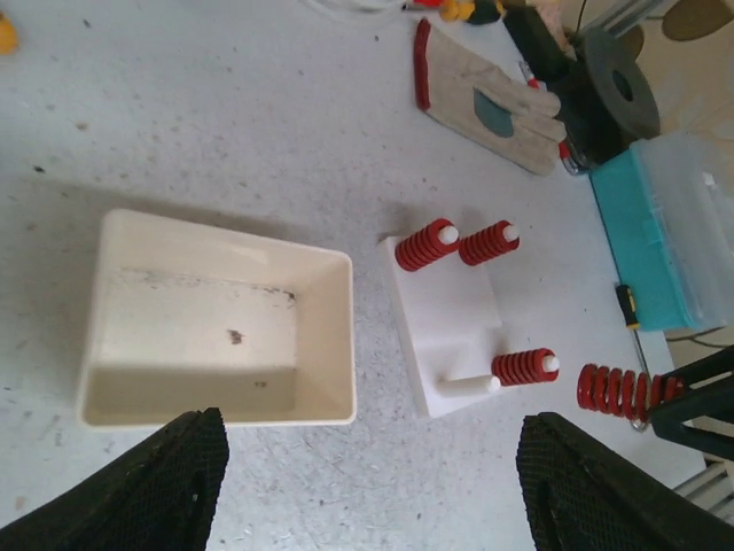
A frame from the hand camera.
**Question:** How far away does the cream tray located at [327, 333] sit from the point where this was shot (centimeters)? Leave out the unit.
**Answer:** 31.1

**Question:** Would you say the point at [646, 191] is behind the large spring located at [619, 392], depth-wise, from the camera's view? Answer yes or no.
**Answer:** yes

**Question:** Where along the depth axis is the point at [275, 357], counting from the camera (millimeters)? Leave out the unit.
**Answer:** 326

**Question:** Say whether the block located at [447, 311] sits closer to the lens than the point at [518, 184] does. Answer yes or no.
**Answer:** yes

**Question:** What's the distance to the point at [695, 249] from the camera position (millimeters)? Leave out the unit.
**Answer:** 567

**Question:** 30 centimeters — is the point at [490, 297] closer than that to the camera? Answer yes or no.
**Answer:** no

